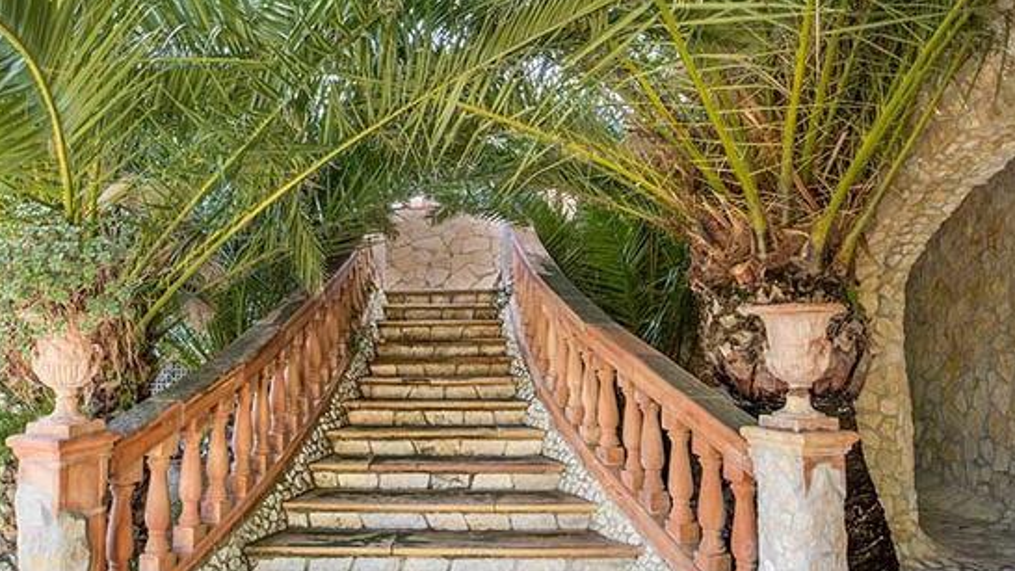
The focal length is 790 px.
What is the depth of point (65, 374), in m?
2.559
